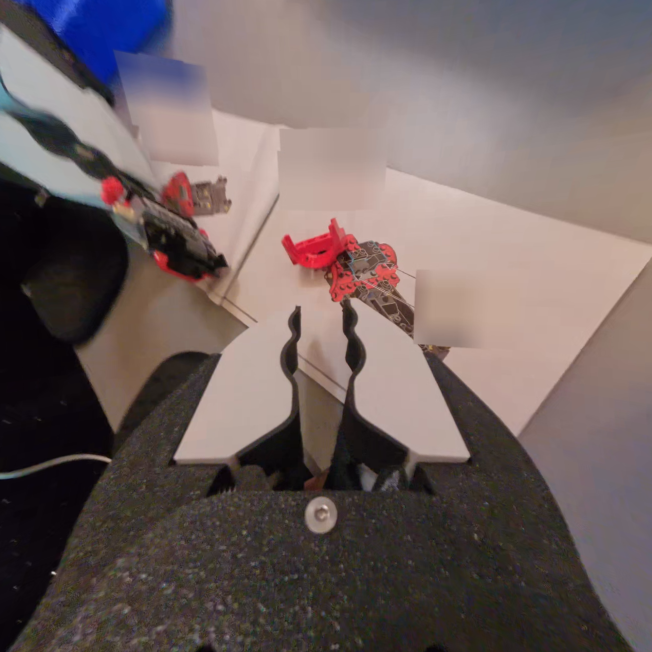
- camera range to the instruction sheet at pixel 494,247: 13.2 centimetres.
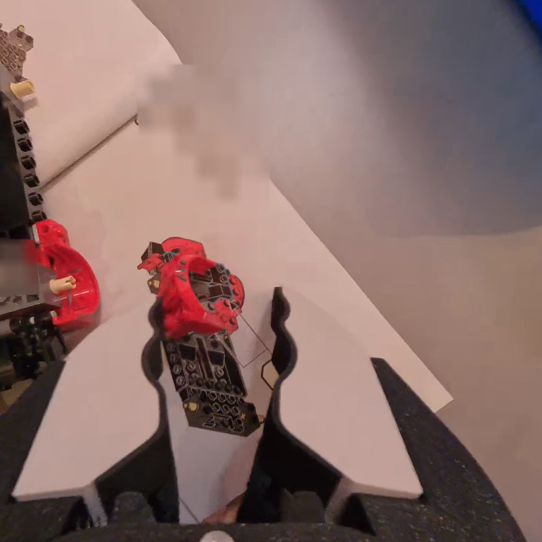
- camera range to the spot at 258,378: 14.5 centimetres.
